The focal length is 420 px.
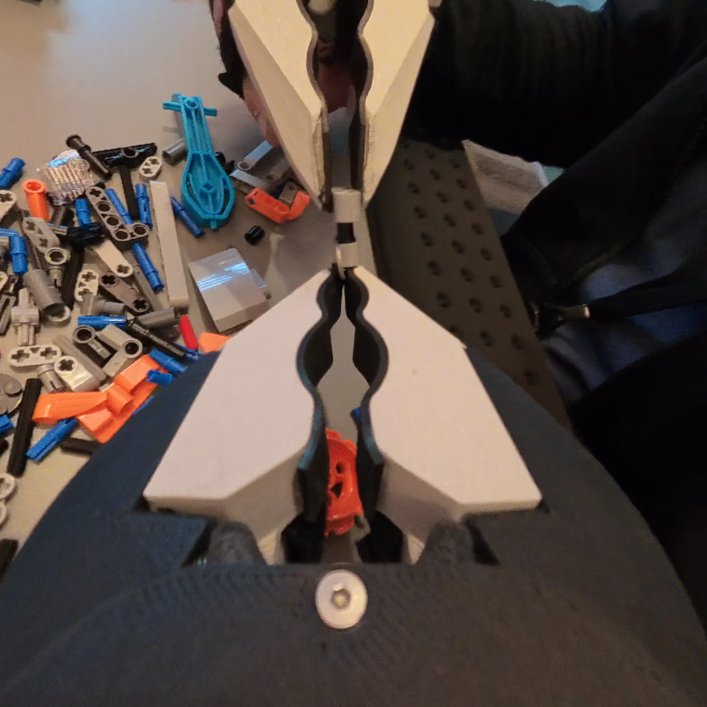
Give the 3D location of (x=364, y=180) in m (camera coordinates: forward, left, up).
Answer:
(0.119, -0.003, 0.052)

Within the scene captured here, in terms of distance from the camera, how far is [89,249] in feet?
0.552

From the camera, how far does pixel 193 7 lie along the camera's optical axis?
0.890 feet

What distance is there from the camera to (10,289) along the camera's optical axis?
0.149m

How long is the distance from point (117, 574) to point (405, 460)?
44 mm

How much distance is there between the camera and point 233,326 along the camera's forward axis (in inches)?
6.87

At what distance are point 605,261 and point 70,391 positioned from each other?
28.3 cm

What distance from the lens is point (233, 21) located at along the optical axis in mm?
113

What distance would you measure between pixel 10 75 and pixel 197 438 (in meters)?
0.236

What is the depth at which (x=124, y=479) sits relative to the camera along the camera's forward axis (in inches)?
2.70

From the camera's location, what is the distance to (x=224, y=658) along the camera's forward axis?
4.8cm

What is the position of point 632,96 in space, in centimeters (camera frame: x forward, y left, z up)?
(26.3, -18.5, 17.2)

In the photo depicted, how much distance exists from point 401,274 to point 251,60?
5.43 inches

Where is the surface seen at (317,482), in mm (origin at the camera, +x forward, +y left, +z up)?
(77, 7, -22)

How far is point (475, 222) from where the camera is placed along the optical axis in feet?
0.910

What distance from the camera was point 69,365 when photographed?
0.489ft
